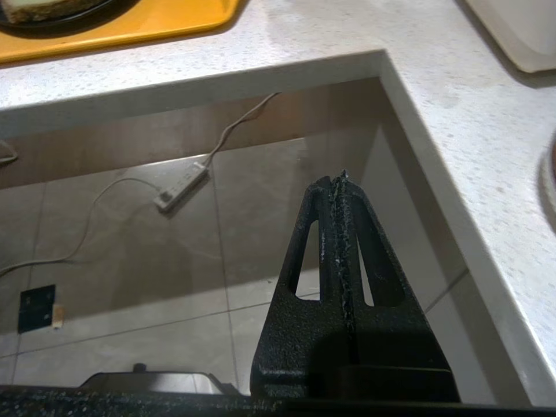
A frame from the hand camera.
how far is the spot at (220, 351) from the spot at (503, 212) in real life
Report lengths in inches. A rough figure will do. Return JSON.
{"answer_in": 36}
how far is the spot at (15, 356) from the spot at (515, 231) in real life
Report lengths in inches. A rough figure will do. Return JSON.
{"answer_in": 50}
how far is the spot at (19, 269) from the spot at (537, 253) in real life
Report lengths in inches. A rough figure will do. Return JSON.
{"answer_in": 54}
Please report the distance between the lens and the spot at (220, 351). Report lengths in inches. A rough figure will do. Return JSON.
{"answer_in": 41}
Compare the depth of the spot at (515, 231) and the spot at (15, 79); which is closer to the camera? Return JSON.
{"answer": "spot at (515, 231)"}
